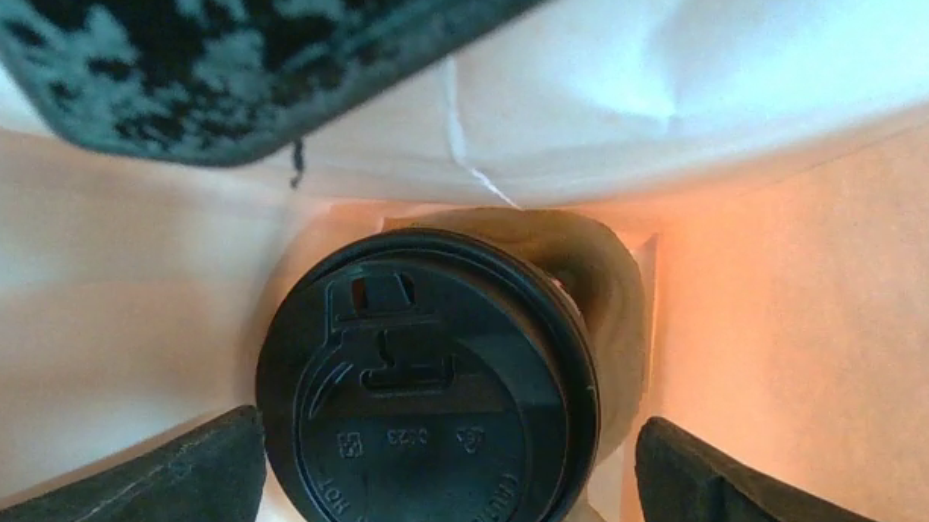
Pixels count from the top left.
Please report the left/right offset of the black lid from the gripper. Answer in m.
Left: 0.003 meters
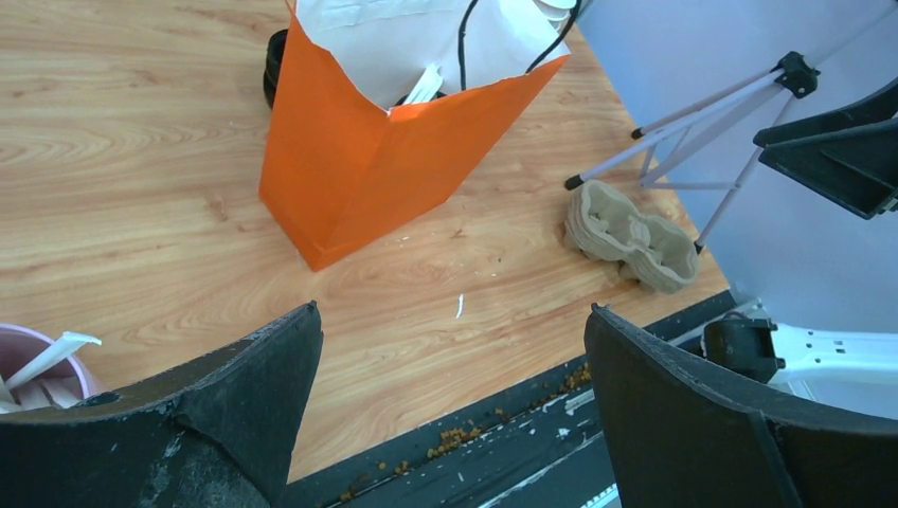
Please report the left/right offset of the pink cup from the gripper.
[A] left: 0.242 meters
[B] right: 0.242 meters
[A]
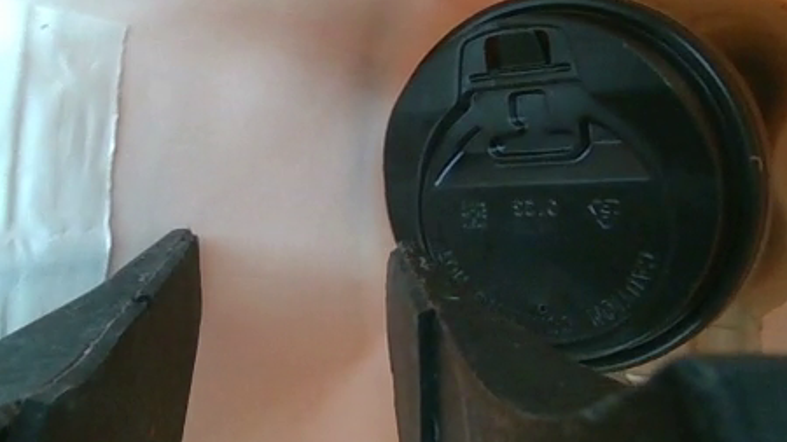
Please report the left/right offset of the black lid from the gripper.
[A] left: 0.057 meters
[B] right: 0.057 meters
[B]
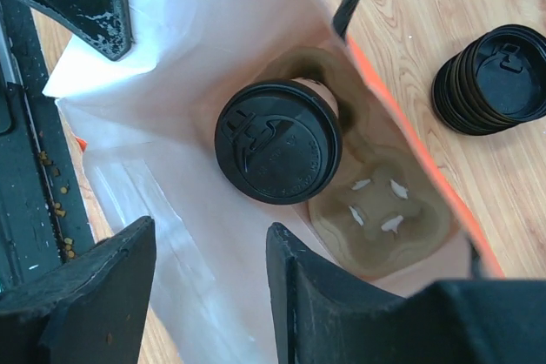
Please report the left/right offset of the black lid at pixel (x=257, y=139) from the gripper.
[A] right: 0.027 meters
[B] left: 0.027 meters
[A]
